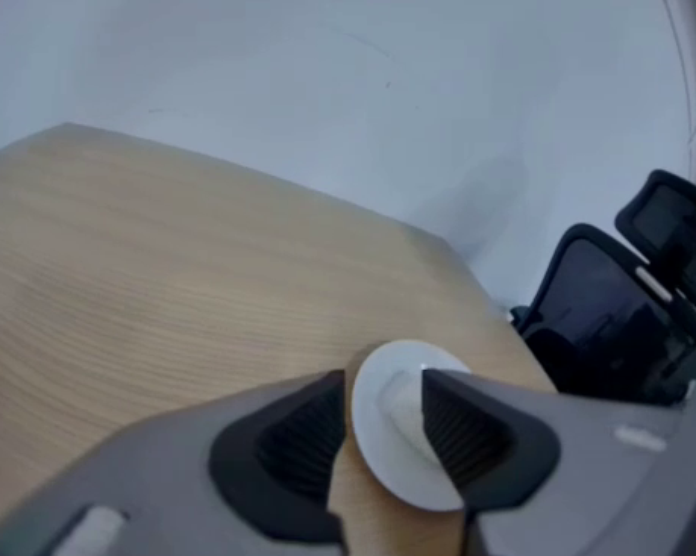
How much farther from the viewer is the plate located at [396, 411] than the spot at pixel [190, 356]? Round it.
Approx. 0.03 metres
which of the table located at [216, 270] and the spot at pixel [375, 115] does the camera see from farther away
The spot at pixel [375, 115]
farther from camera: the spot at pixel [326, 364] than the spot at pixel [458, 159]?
No
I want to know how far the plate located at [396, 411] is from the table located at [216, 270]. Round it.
Approx. 0.20 metres
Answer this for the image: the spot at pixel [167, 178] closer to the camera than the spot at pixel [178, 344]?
No
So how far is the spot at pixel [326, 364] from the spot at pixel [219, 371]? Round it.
Approx. 0.08 metres
